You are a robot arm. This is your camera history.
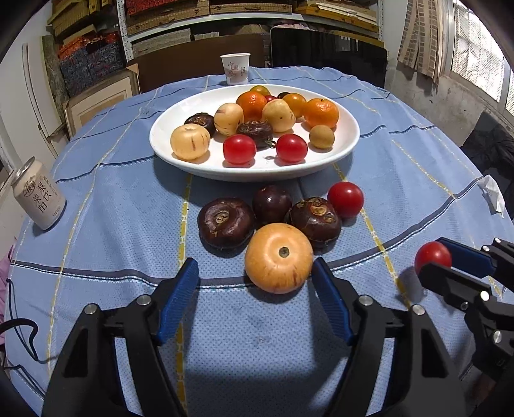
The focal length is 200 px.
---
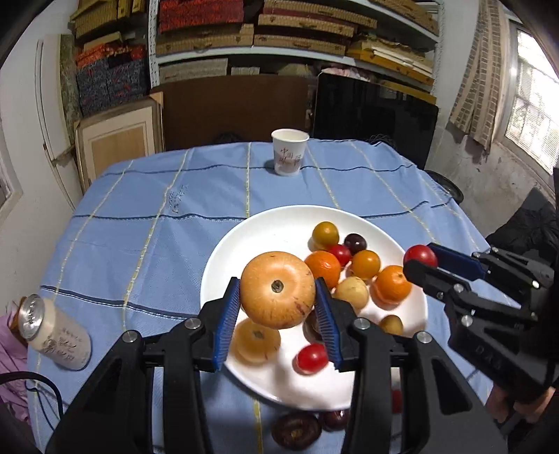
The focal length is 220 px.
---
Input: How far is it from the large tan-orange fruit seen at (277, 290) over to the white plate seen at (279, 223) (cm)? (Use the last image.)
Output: Just about 19.4cm.
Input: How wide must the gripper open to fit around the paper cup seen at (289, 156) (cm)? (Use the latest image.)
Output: 6.0cm
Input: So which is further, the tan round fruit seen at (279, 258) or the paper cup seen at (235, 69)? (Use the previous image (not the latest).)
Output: That would be the paper cup.
